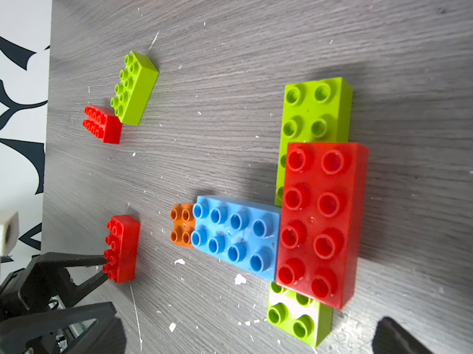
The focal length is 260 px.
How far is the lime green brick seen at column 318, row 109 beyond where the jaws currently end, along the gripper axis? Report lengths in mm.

70 mm.

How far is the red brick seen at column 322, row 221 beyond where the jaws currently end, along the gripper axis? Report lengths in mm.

31 mm.

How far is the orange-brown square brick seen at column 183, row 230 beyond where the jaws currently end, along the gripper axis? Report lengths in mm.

105 mm.

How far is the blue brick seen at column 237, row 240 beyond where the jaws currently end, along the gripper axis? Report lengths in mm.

53 mm.

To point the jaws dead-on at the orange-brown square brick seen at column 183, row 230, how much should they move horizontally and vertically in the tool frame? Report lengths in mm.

Left by 57 mm; down by 37 mm.

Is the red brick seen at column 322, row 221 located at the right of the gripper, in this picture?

Yes.

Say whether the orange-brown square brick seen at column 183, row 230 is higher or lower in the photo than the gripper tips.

Higher.

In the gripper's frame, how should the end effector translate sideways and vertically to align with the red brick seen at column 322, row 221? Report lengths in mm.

Right by 29 mm; up by 24 mm.

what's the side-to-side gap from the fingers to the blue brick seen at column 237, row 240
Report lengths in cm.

Left by 1 cm.

